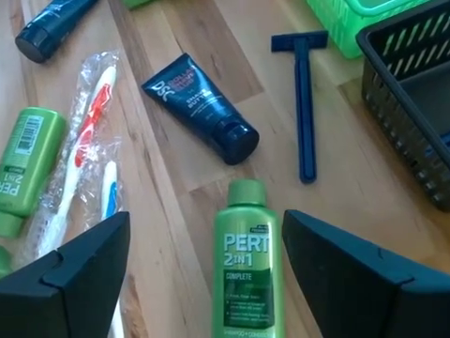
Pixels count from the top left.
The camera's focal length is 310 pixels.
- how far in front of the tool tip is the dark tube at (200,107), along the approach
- The dark tube at (200,107) is 0.105 m ahead.
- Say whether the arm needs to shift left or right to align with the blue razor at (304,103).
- Should be right.
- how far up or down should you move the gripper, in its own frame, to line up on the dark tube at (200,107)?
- It's 0.024 m up.
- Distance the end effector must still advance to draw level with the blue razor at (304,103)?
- About 0.104 m along the axis.
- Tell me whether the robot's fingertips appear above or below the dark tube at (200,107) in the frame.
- In the frame, the robot's fingertips are below the dark tube at (200,107).
